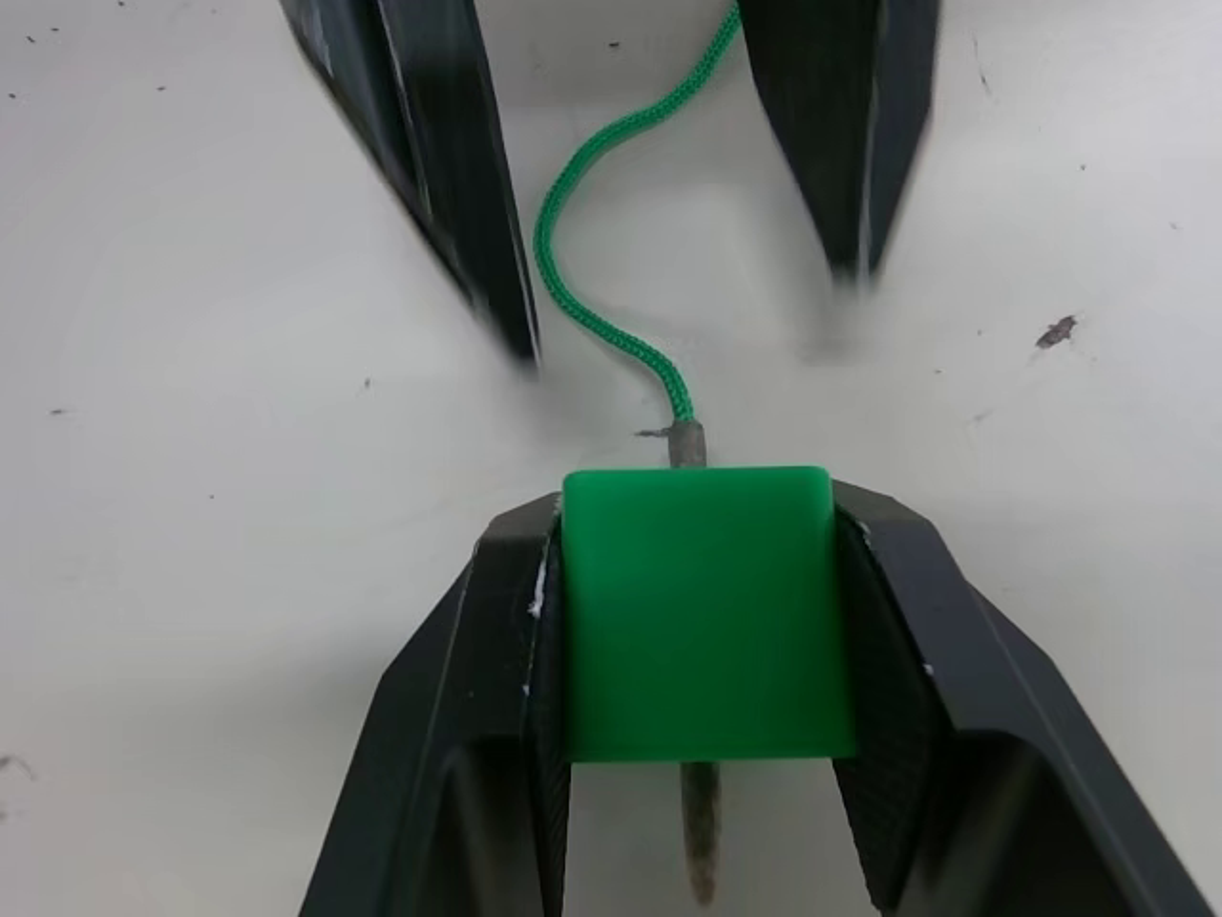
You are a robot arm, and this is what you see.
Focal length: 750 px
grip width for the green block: 28 millimetres
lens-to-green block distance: 76 millimetres
